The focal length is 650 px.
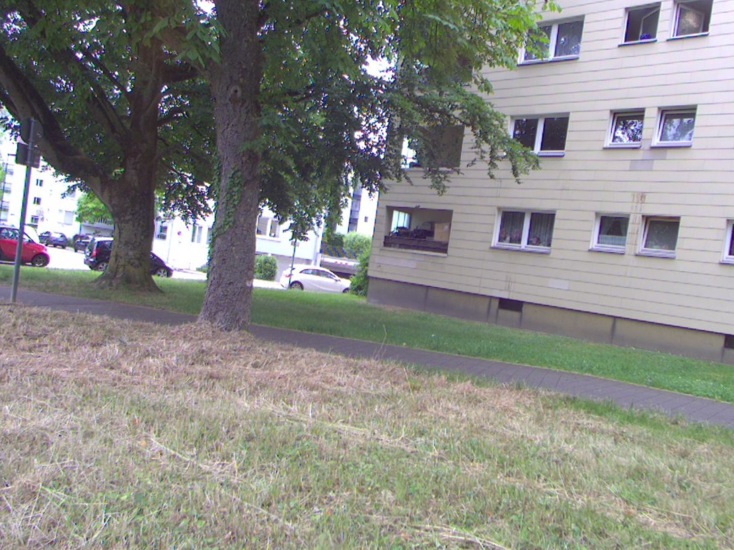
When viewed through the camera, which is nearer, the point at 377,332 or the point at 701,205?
the point at 377,332

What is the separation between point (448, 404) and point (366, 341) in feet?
19.5

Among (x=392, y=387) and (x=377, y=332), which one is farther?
(x=377, y=332)

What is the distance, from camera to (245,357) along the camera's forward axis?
7.05m

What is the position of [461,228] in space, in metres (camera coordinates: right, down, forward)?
(2.94, -1.37, 20.19)

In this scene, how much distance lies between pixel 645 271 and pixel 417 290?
7322mm

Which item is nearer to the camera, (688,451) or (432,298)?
(688,451)

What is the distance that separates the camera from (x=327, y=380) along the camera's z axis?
6.22 meters

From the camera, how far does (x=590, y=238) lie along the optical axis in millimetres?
17278

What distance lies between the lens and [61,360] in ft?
19.8

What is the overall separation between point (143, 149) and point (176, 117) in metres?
3.33

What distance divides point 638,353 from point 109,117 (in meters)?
13.1

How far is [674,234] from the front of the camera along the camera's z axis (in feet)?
52.6

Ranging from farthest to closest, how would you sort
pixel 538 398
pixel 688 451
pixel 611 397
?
pixel 611 397, pixel 538 398, pixel 688 451

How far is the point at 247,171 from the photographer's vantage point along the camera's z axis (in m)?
7.92

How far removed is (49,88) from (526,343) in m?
12.5

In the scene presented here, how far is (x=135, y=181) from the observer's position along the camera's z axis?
51.5 feet

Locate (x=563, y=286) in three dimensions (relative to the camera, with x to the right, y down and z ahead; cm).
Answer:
(535, 32, 1768)

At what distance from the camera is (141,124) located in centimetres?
1581

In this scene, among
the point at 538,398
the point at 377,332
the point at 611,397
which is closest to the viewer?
the point at 538,398

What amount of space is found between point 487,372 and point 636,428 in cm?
314

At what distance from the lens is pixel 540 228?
18.9 meters

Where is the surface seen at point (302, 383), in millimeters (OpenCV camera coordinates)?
(-598, 970, 6060)
